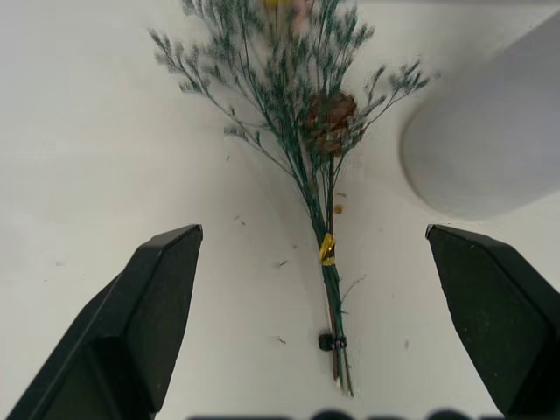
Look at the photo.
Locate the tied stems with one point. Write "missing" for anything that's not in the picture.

325,253

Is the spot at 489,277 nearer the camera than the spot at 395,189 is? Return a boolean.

True

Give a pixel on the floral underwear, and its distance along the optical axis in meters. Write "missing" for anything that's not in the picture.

missing

